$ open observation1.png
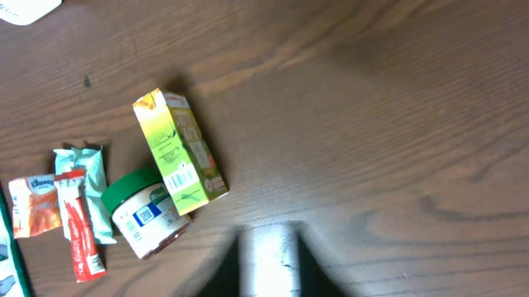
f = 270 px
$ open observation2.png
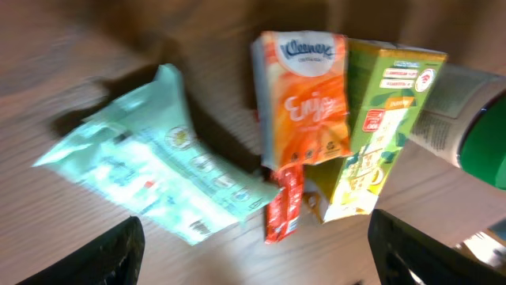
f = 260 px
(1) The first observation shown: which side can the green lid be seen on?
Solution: left
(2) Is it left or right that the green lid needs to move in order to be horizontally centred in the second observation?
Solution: left
